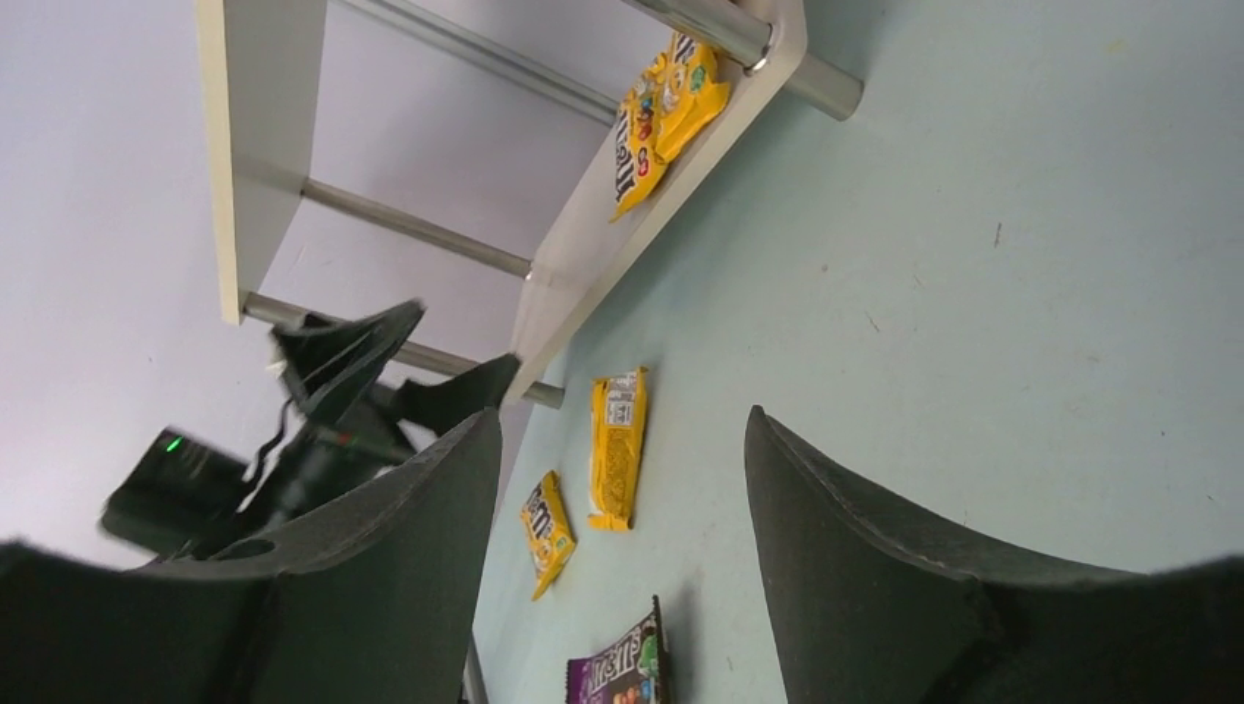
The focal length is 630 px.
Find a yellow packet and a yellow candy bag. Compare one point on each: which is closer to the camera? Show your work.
Yellow packet: at (619, 395), depth: about 48.9 cm
Yellow candy bag: at (693, 94), depth: about 36.6 cm
Comparison: 36.6 < 48.9
Closer to the camera: yellow candy bag
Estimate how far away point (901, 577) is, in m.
0.066
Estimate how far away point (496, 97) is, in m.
0.844
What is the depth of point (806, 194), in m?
0.386
